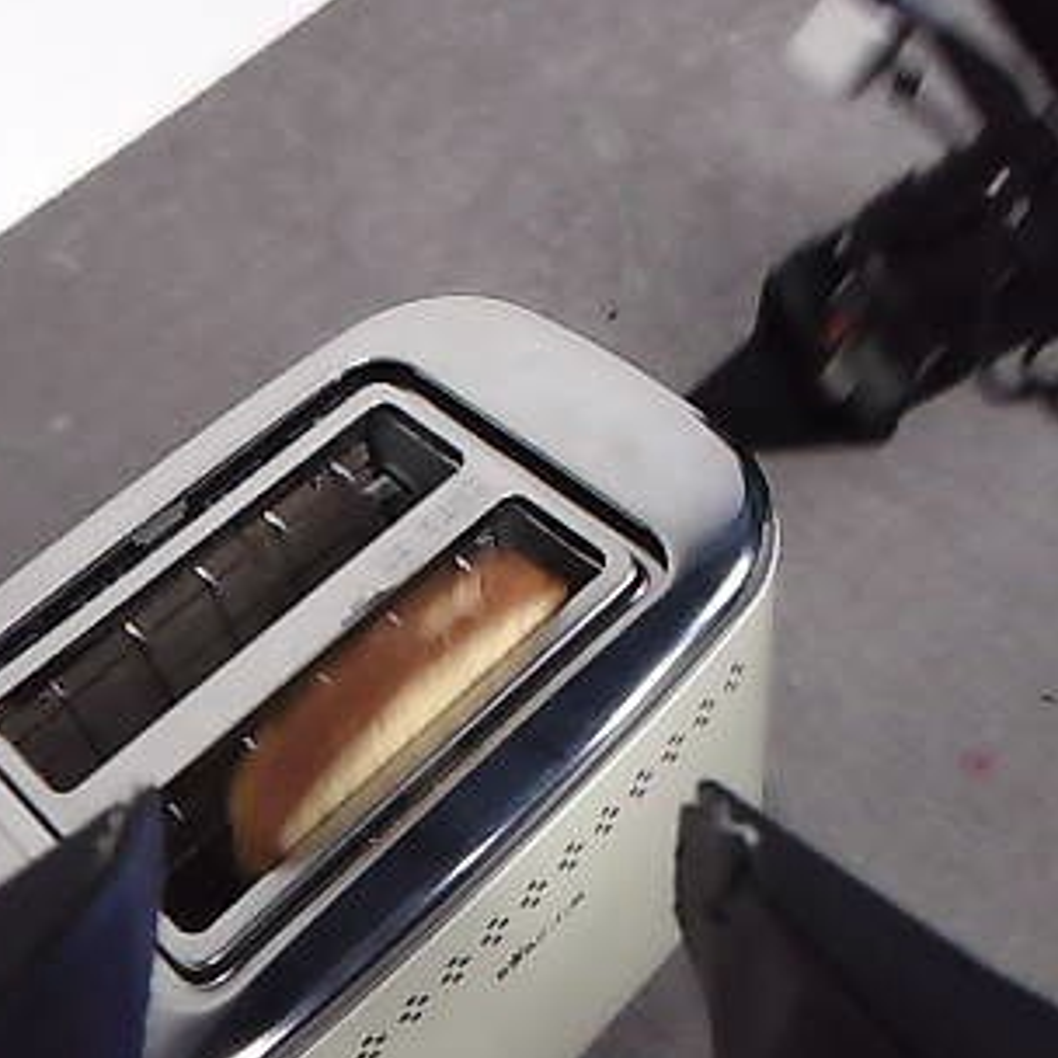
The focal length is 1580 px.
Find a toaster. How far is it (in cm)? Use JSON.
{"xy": [377, 997], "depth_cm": 35.9}
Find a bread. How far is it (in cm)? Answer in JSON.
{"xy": [454, 624], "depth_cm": 40.2}
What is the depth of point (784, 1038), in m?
0.105
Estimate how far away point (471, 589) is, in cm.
41.0
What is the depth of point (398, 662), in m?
0.396
